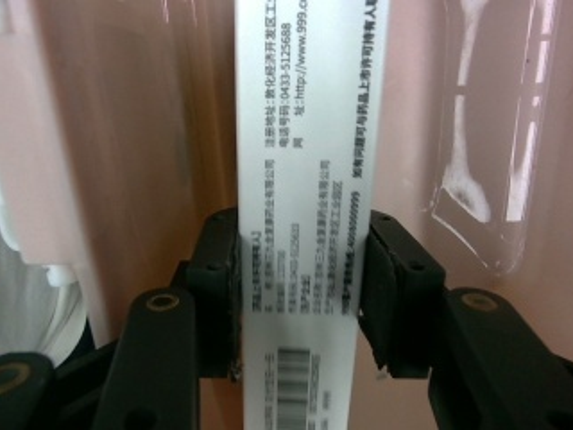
> What depth does the camera see the white printed carton at (305, 180) at?
[1] 14.7 cm
[2] 7.8 cm
2
> What depth does the camera see the spot at pixel (557, 411) at?
[1] 7.4 cm
[2] 2.0 cm
[3] 4.8 cm
[4] 3.1 cm
3
> What depth does the camera see the spot at pixel (346, 183) at?
[1] 7.9 cm
[2] 12.0 cm
[3] 5.2 cm
1
> What depth does the camera see the spot at pixel (303, 393) at?
[1] 4.4 cm
[2] 9.6 cm
[3] 6.5 cm
2
> What depth does the camera see the spot at pixel (283, 332) at?
[1] 5.2 cm
[2] 9.1 cm
[3] 15.8 cm
2
> What depth does the camera see the spot at pixel (4, 332) at?
[1] 21.4 cm
[2] 44.9 cm
1
> How far does the spot at pixel (557, 411) sit from the white printed carton at (305, 180)?
[1] 10.7 cm
[2] 5.1 cm
[3] 2.5 cm
[4] 1.2 cm
2
